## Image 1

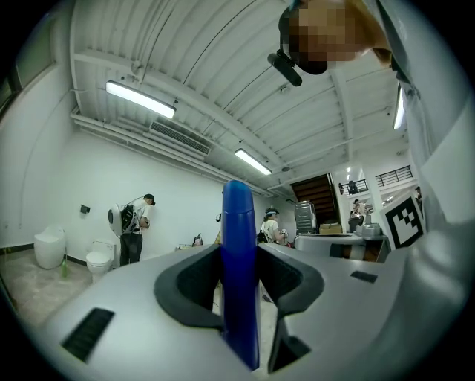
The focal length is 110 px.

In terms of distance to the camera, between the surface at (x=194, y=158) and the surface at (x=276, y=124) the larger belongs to the surface at (x=194, y=158).
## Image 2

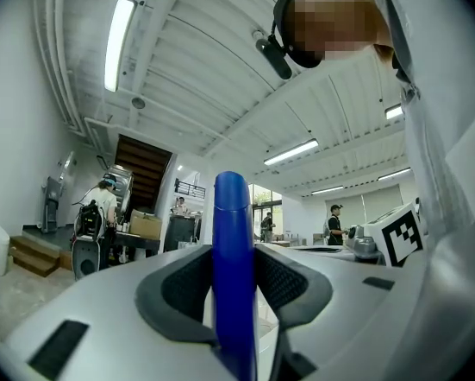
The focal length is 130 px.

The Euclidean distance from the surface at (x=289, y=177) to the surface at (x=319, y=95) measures 302 cm.
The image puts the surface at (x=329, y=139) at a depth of 227 cm.
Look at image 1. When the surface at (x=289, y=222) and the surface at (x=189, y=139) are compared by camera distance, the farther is the surface at (x=289, y=222).
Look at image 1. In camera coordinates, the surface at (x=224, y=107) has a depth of 154 cm.
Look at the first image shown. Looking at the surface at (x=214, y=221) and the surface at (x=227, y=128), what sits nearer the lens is the surface at (x=227, y=128).
